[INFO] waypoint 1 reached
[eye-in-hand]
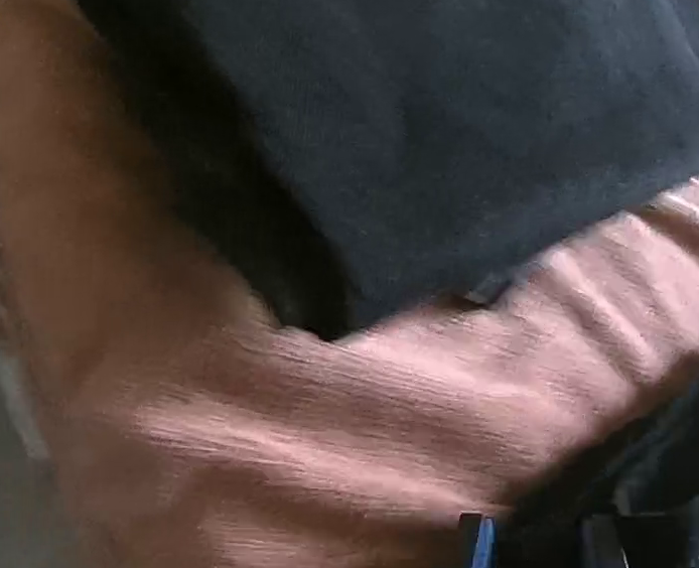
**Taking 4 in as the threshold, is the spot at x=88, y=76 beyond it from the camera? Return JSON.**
{"estimate": true}

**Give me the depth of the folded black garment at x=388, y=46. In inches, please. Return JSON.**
{"estimate_in": 5.2}

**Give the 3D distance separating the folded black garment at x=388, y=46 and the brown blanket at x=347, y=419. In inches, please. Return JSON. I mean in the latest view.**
{"estimate_in": 3.2}

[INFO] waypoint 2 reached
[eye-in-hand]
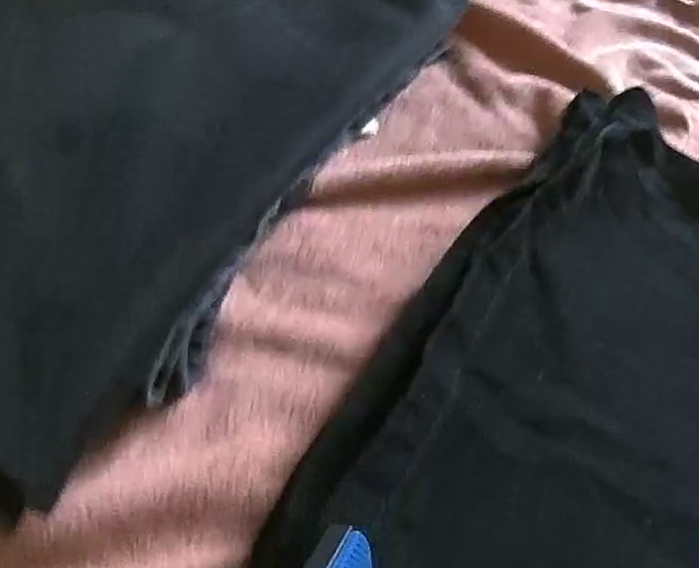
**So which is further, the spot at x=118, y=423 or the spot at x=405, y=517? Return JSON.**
{"estimate": "spot at x=118, y=423"}

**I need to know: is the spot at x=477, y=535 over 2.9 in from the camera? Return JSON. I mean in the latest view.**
{"estimate": true}

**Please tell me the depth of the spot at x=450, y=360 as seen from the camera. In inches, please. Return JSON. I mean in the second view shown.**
{"estimate_in": 7.0}

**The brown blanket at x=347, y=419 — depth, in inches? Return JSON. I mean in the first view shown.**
{"estimate_in": 5.0}

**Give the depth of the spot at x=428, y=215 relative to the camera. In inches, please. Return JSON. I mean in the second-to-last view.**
{"estimate_in": 4.5}

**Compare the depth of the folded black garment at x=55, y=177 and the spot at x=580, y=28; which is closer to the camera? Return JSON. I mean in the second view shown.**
{"estimate": "folded black garment at x=55, y=177"}

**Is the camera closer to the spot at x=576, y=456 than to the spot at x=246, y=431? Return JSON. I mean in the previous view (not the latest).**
{"estimate": false}

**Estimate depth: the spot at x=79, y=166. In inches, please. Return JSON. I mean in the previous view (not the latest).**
{"estimate_in": 5.2}

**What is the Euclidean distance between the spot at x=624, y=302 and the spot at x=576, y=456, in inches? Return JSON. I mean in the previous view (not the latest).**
{"estimate_in": 2.3}

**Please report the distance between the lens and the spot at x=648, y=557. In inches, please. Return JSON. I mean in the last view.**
{"estimate_in": 6.1}

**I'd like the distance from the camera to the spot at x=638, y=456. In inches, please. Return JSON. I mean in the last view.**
{"estimate_in": 6.9}

